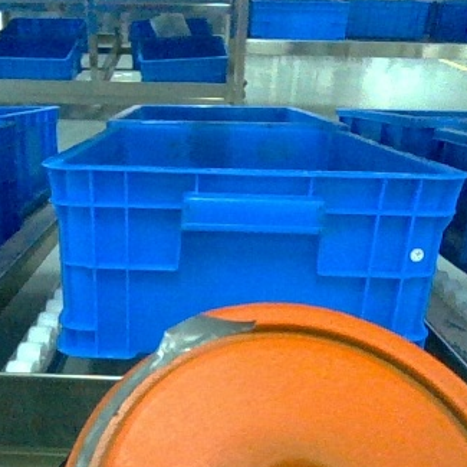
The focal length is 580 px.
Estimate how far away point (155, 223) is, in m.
0.434
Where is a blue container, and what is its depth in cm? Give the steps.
Location: (188, 220)
Edges: (61, 244), (446, 223)
Apparent size = sqrt((446 - 61)**2 + (244 - 223)**2) = 386 px
True size ~ 29.6 cm
Depth = focal length * true size / apparent size = 580 * 29.6 / 386 = 44.5 cm
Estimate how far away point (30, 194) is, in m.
1.017
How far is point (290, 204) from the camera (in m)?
0.415
